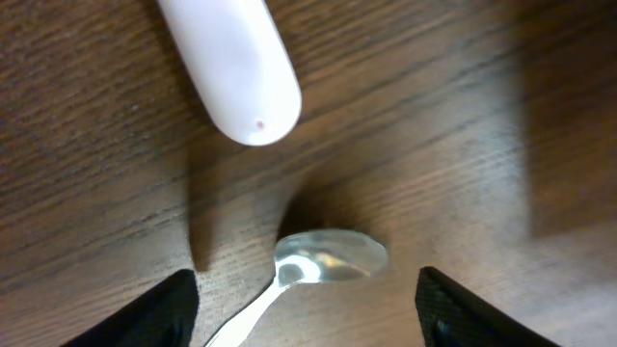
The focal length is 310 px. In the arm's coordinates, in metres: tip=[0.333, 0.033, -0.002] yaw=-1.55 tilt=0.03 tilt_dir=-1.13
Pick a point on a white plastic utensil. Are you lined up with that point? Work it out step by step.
White plastic utensil: at (224, 29)
Going straight down, the gripper lands at: (306, 275)
Gap right in the picture ≈ -0.019 m
Gap up in the picture ≈ 0.070 m
Picture right, in the arm's axes = (cos(yaw), sin(yaw)) = (cos(-1.55), sin(-1.55)) = (0.021, -1.000)
Picture up, in the arm's axes = (-sin(yaw), cos(yaw)) = (1.000, 0.021)
Move = gap right × picture right + gap up × picture up = -0.019 × (0.021, -1.000) + 0.070 × (1.000, 0.021) = (0.070, 0.020) m
New position = tip + move = (0.333, 0.033) + (0.070, 0.020) = (0.403, 0.053) m
Distance to move = √(0.070² + 0.020²) = 0.073 m
Lined up (within 0.02 m)? 0.073 ≥ 0.02, so no
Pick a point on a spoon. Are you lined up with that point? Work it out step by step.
Spoon: at (324, 255)
Going straight down, the gripper lands at: (306, 275)
Gap right in the picture ≈ 0.005 m
Gap up in the picture ≈ 0.008 m
Picture right, in the arm's axes = (cos(yaw), sin(yaw)) = (cos(-1.55), sin(-1.55)) = (0.021, -1.000)
Picture up, in the arm's axes = (-sin(yaw), cos(yaw)) = (1.000, 0.021)
Move = gap right × picture right + gap up × picture up = 0.005 × (0.021, -1.000) + 0.008 × (1.000, 0.021) = (0.008, -0.005) m
New position = tip + move = (0.333, 0.033) + (0.008, -0.005) = (0.341, 0.028) m
Distance to move = √(0.008² + (-0.005)²) = 0.009 m
Lined up (within 0.02 m)? 0.009 < 0.02, so yes
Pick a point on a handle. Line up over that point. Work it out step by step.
Handle: at (232, 329)
Going straight down, the gripper lands at: (306, 275)
Gap right in the picture ≈ -0.027 m
Gap up in the picture ≈ -0.028 m
Picture right, in the arm's axes = (cos(yaw), sin(yaw)) = (cos(-1.55), sin(-1.55)) = (0.021, -1.000)
Picture up, in the arm's axes = (-sin(yaw), cos(yaw)) = (1.000, 0.021)
Move = gap right × picture right + gap up × picture up = -0.027 × (0.021, -1.000) + (-0.028) × (1.000, 0.021) = (-0.029, 0.026) m
New position = tip + move = (0.333, 0.033) + (-0.029, 0.026) = (0.304, 0.059) m
Distance to move = √((-0.029)² + 0.026²) = 0.039 m
Already lined up (within 0.02 m)? 0.039 ≥ 0.02, so no
